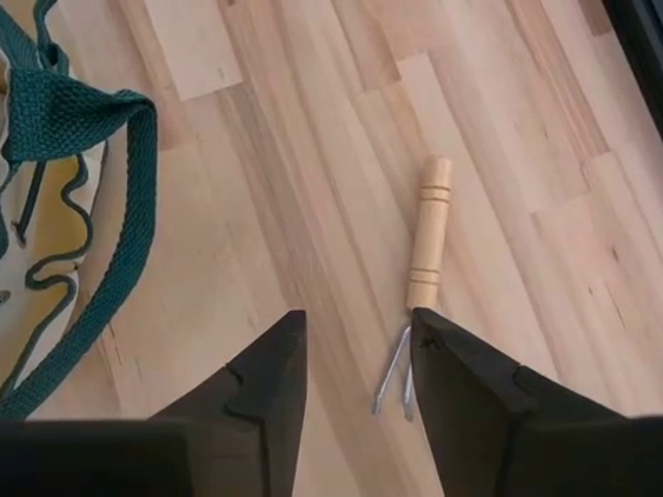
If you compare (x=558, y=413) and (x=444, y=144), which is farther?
(x=444, y=144)

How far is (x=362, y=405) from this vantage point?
271mm

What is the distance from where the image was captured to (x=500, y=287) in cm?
28.6

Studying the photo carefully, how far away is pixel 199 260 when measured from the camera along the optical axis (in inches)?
10.54

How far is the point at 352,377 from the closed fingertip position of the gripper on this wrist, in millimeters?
174

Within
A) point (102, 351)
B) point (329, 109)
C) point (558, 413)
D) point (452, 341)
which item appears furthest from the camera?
point (329, 109)

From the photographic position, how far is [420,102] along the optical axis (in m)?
0.293

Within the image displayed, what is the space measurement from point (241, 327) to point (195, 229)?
0.215ft

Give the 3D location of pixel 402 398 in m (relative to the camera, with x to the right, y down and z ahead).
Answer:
(0.044, 0.092, 0.274)

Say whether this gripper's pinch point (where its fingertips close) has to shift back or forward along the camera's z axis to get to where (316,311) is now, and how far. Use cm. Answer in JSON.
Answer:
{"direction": "forward", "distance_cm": 16.4}

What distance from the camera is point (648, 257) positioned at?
30.0 centimetres

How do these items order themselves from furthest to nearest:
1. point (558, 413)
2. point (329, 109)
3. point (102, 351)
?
point (329, 109)
point (102, 351)
point (558, 413)

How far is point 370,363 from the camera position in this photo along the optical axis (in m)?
0.274

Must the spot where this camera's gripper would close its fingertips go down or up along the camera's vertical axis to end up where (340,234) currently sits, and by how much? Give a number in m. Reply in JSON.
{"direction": "up", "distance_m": 0.028}

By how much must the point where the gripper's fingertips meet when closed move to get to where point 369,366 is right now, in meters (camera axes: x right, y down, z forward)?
(0.016, 0.053, 0.165)

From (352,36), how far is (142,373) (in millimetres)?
248

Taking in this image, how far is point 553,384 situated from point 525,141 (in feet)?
0.863

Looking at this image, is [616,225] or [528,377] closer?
[528,377]

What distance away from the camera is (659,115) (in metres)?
0.306

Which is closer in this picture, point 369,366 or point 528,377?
point 528,377

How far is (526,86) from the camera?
302 millimetres

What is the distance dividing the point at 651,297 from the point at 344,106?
0.781 feet

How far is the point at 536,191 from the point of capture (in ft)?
0.969

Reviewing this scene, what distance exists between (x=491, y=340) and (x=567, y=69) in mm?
191

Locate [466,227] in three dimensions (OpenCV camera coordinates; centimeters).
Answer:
(8.6, -1.4, 28.7)

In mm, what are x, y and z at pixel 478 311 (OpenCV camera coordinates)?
(93, 40, 283)

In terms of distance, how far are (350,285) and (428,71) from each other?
150mm
